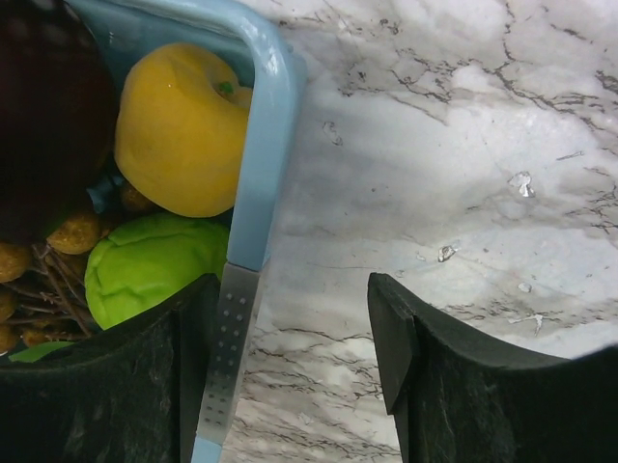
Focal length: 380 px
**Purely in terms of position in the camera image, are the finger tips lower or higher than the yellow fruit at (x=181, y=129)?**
In the camera image, the finger tips appear lower than the yellow fruit at (x=181, y=129).

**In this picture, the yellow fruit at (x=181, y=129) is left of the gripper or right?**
Should be left.

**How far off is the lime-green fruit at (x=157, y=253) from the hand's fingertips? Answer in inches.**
approx 2.2 in

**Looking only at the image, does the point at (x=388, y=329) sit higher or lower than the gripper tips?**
In the image, the point at (x=388, y=329) appears lower than the gripper tips.

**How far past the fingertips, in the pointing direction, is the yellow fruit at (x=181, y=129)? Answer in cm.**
2.6 cm ahead.

